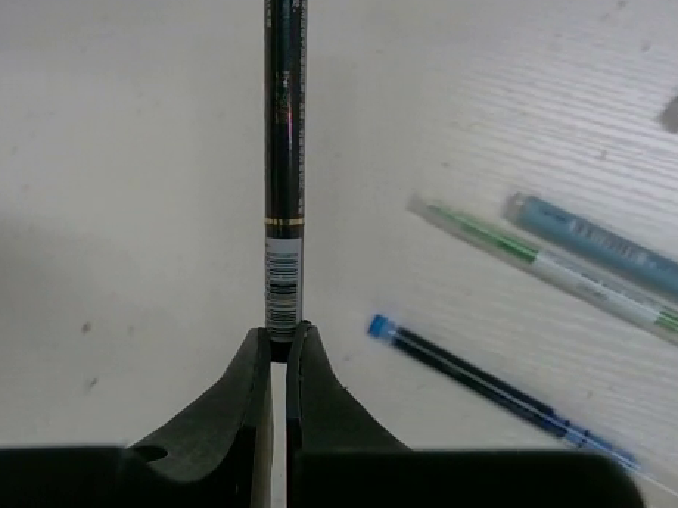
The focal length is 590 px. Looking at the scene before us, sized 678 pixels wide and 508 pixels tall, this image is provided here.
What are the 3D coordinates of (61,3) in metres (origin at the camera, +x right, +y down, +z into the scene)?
(-0.138, -0.124, 0.281)

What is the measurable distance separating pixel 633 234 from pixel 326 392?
6.95 inches

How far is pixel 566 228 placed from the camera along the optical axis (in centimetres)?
22.4

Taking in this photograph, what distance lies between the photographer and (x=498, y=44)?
0.786 feet

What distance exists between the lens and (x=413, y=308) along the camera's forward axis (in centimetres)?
24.4

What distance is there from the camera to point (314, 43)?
0.837ft

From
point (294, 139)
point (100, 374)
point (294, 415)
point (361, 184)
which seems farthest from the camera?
point (100, 374)

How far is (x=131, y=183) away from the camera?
10.68 inches

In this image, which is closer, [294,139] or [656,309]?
[294,139]

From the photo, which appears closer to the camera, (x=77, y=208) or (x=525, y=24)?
(x=525, y=24)

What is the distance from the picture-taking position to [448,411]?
0.240 meters

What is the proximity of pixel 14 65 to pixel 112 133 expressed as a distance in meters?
0.069

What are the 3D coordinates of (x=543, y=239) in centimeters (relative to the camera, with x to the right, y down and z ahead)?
(7.9, -0.6, 23.1)

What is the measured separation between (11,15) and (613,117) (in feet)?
0.941

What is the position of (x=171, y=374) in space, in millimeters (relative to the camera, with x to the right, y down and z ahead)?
(-78, 56, 265)

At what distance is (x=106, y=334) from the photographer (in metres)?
0.272

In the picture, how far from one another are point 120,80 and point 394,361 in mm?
183

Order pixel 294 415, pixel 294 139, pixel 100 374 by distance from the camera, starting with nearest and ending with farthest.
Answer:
pixel 294 415 → pixel 294 139 → pixel 100 374

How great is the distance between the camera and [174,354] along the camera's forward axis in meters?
0.265

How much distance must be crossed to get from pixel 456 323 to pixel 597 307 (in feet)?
0.176

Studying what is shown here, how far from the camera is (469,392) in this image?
0.782ft

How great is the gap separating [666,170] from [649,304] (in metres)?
0.052

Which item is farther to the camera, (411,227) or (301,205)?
(411,227)
